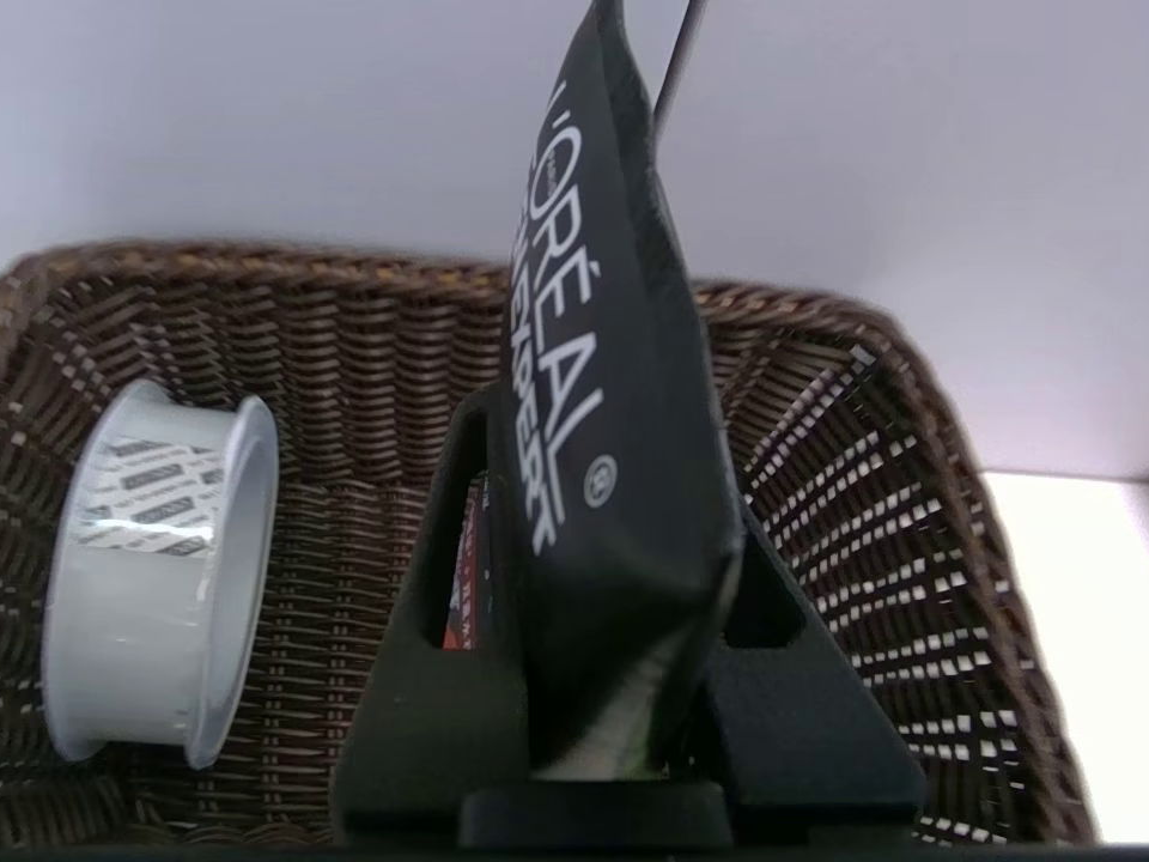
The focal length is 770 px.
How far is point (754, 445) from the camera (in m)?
0.31
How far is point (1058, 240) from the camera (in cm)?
25.2
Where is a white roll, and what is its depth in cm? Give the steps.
Pixel: (154, 574)
Opposite edges: (132, 742), (183, 406)
Span in the image = √((183 - 132)² + (742 - 406)²) = 340 px
True span ≈ 8.8 cm
Distance = focal length · true span / span in the image = 770 · 8.8 / 340 = 19.9 cm
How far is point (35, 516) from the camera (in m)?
0.23
